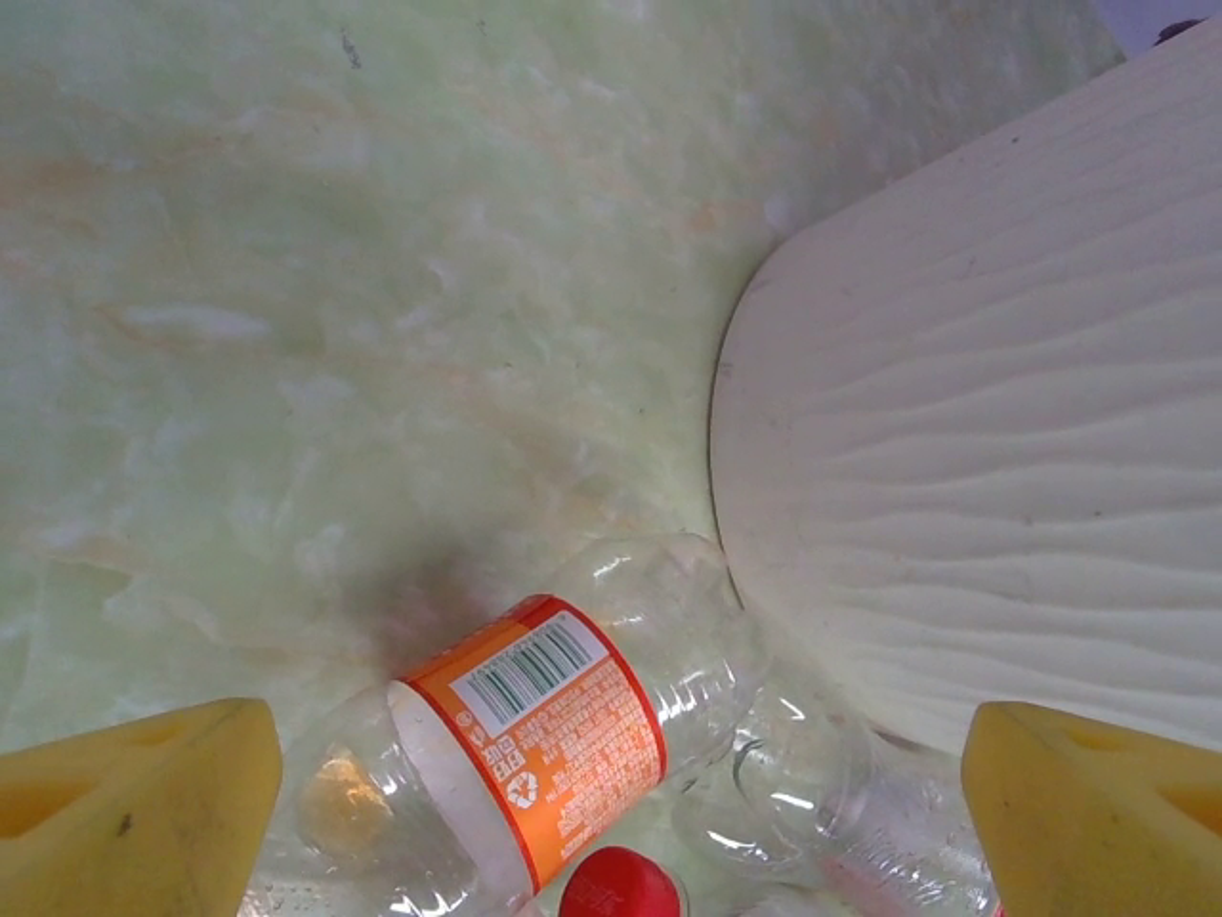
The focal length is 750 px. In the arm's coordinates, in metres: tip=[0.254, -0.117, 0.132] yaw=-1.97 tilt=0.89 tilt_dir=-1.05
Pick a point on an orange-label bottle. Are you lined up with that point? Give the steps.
Orange-label bottle: pixel (541, 698)
Spot straight below the gripper: (338, 630)
Gap right in the image ≈ 0.029 m
Gap up in the image ≈ -0.012 m
Image right, in the arm's axes = (cos(yaw), sin(yaw)) = (cos(-1.97), sin(-1.97)) = (-0.389, -0.921)
Image up, in the arm's axes = (-sin(yaw), cos(yaw)) = (0.921, -0.389)
Move = gap right * image right + gap up * image up = 0.029 * (-0.389, -0.921) + (-0.012) * (0.921, -0.389) = (-0.022, -0.022) m
New position = tip + move = (0.254, -0.117) + (-0.022, -0.022) = (0.232, -0.139) m
Length of the move = sqrt((-0.022)^2 + (-0.022)^2) = 0.031 m
Lined up (within 0.02 m)? 0.031 >= 0.02, so no
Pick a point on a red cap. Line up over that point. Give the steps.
Red cap: pixel (617, 883)
Spot straight below the gripper: (338, 630)
Gap right in the image ≈ 0.065 m
Gap up in the image ≈ -0.064 m
Image right, in the arm's axes = (cos(yaw), sin(yaw)) = (cos(-1.97), sin(-1.97)) = (-0.389, -0.921)
Image up, in the arm's axes = (-sin(yaw), cos(yaw)) = (0.921, -0.389)
Move = gap right * image right + gap up * image up = 0.065 * (-0.389, -0.921) + (-0.064) * (0.921, -0.389) = (-0.084, -0.035) m
New position = tip + move = (0.254, -0.117) + (-0.084, -0.035) = (0.170, -0.152) m
Length of the move = sqrt((-0.084)^2 + (-0.035)^2) = 0.091 m
Already lined up (within 0.02 m)? 0.091 >= 0.02, so no
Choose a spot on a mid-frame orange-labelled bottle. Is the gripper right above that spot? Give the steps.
Mid-frame orange-labelled bottle: pixel (440, 797)
Spot straight below the gripper: (338, 630)
Gap right in the image ≈ 0.009 m
Gap up in the image ≈ -0.031 m
Image right, in the arm's axes = (cos(yaw), sin(yaw)) = (cos(-1.97), sin(-1.97)) = (-0.389, -0.921)
Image up, in the arm's axes = (-sin(yaw), cos(yaw)) = (0.921, -0.389)
Move = gap right * image right + gap up * image up = 0.009 * (-0.389, -0.921) + (-0.031) * (0.921, -0.389) = (-0.032, 0.004) m
New position = tip + move = (0.254, -0.117) + (-0.032, 0.004) = (0.222, -0.113) m
Length of the move = sqrt((-0.032)^2 + 0.004^2) = 0.032 m
Lined up (within 0.02 m)? 0.032 >= 0.02, so no
